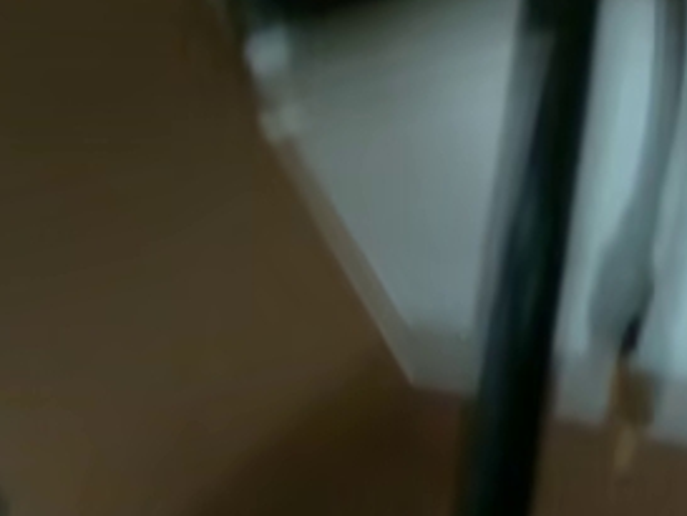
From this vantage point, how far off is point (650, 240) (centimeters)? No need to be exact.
64 centimeters
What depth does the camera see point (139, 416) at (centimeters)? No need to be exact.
93 centimeters
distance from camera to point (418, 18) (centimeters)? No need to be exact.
77 centimeters
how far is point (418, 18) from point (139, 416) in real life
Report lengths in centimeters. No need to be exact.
52 centimeters
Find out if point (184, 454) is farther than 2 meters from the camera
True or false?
False
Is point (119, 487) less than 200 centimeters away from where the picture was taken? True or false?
True
